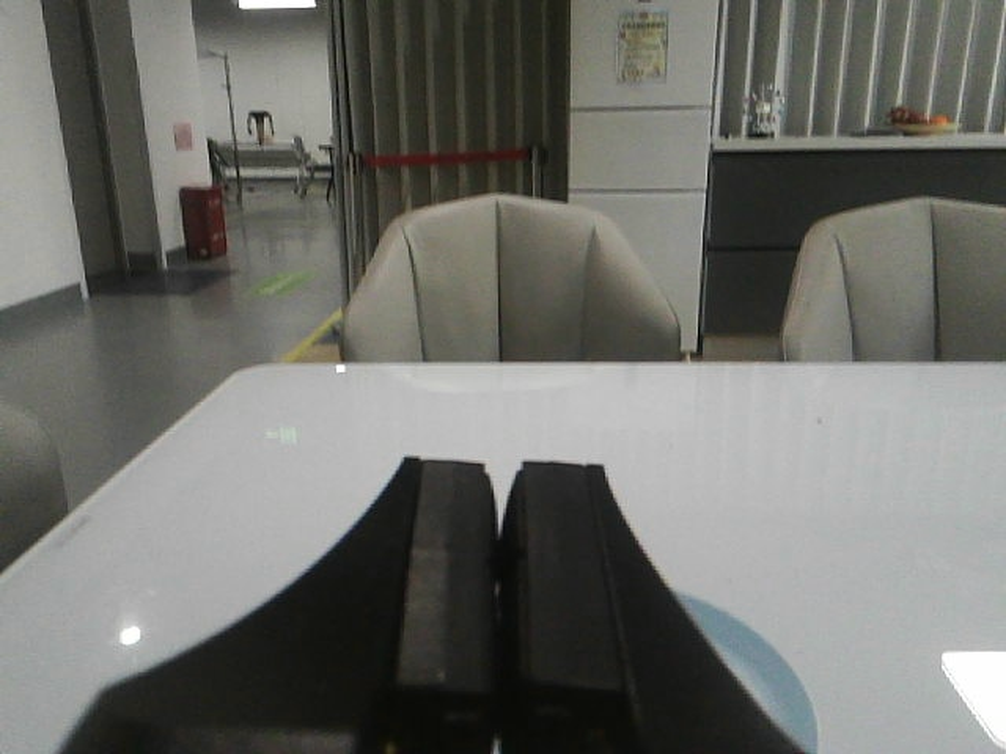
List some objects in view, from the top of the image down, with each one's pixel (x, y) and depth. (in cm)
- beige upholstered chair: [486, 277], 114.9 cm
- beige upholstered chair: [914, 278], 104.5 cm
- beige upholstered chair: [32, 490], 70.6 cm
- light blue plate: [764, 673], 39.1 cm

